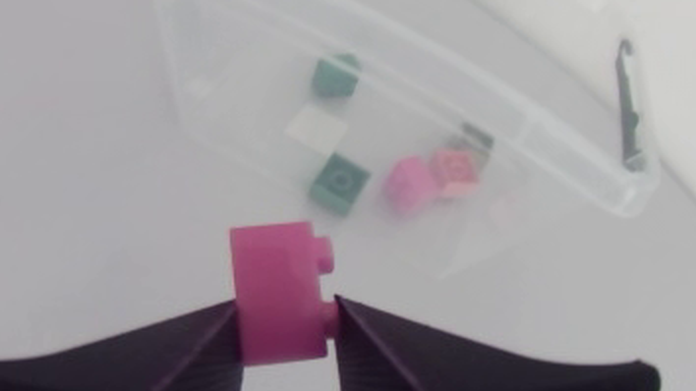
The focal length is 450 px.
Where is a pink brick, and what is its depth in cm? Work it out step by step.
Position in the image: (282, 293)
Endpoints: (279, 225), (290, 360)
Span in the image = sqrt((290 - 279)^2 + (360 - 225)^2) = 135 px
Actual span ≈ 3.0 cm
Distance from the camera = focal length * actual span / span in the image = 450 * 3.0 / 135 = 10.0 cm
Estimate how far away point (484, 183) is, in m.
0.201
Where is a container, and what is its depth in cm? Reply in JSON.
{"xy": [201, 57], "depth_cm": 23.9}
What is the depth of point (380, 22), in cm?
15.4
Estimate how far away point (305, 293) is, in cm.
9.6
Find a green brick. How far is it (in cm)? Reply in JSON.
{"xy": [339, 77], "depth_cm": 19.8}
